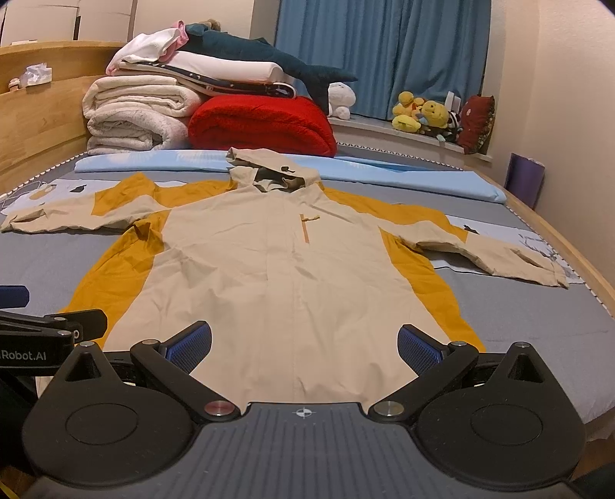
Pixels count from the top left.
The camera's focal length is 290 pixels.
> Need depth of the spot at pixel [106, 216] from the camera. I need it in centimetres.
Around 54.2 cm.
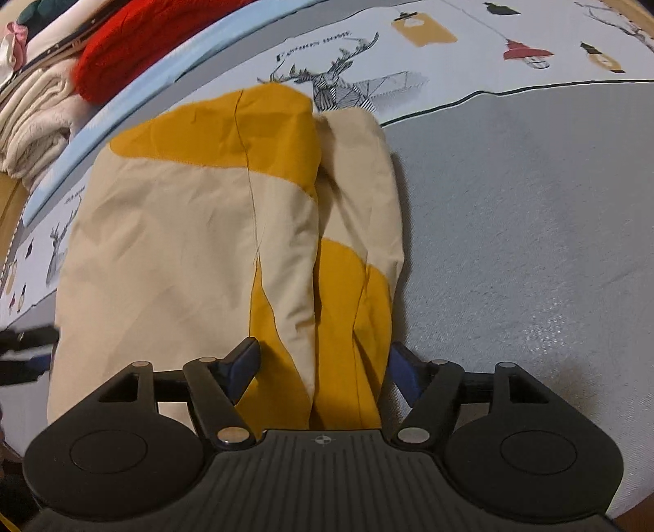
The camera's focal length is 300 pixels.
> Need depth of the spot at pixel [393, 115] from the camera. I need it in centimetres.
Around 25.3 cm.
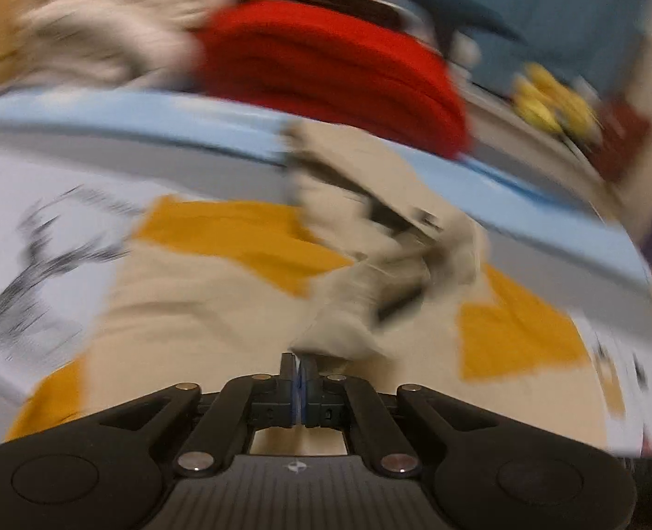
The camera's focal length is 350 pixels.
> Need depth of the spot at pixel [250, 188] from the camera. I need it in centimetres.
Around 45.1 cm.
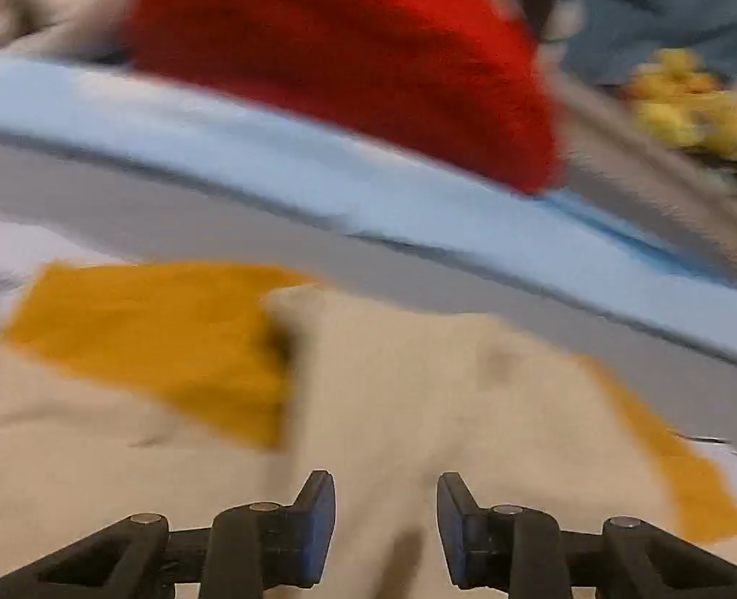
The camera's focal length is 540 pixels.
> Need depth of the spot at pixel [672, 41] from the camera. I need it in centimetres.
Around 152.9 cm.
